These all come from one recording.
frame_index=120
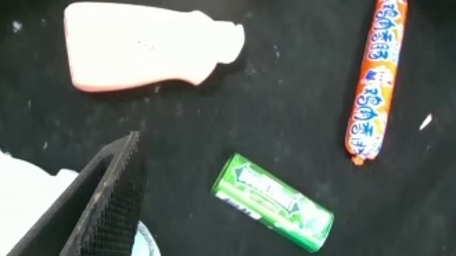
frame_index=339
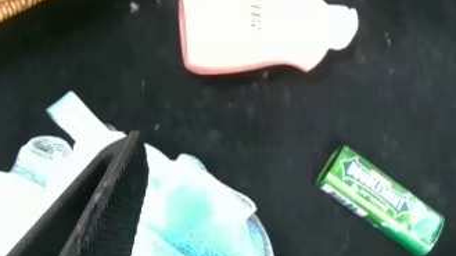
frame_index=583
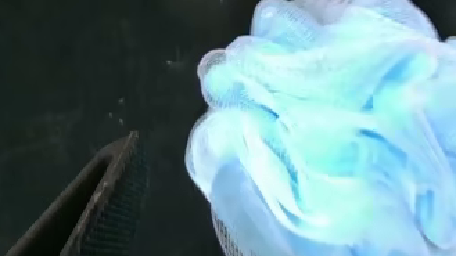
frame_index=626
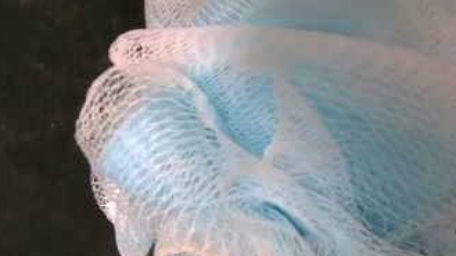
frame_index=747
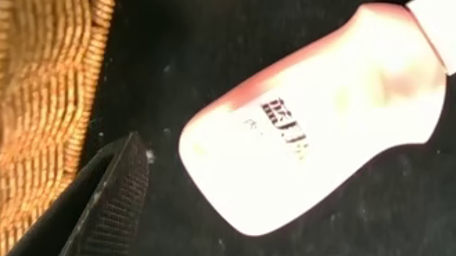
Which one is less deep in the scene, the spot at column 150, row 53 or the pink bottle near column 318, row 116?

pink bottle near column 318, row 116

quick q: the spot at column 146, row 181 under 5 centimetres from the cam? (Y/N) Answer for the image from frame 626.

N

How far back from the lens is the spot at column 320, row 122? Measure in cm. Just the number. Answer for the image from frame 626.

7.4

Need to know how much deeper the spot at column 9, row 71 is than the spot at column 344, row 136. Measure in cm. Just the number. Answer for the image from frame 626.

4.7

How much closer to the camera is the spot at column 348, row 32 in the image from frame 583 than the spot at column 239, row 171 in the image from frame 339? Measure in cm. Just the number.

10.3

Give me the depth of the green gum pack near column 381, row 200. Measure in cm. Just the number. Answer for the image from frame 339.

26.1

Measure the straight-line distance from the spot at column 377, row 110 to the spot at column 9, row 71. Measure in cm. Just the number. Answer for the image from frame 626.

9.4

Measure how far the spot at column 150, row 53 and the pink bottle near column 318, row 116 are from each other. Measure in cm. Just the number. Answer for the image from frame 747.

7.6

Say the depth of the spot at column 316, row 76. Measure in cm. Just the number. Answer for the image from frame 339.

29.7

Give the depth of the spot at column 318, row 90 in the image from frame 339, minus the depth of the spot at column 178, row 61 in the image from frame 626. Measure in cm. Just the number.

21.0

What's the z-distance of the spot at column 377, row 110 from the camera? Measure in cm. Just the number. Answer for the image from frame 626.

7.3

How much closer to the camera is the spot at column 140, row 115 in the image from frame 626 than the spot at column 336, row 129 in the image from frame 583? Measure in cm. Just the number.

7.4

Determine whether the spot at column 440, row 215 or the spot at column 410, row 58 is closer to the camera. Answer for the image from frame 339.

spot at column 440, row 215

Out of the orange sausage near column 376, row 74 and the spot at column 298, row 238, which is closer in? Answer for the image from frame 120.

spot at column 298, row 238

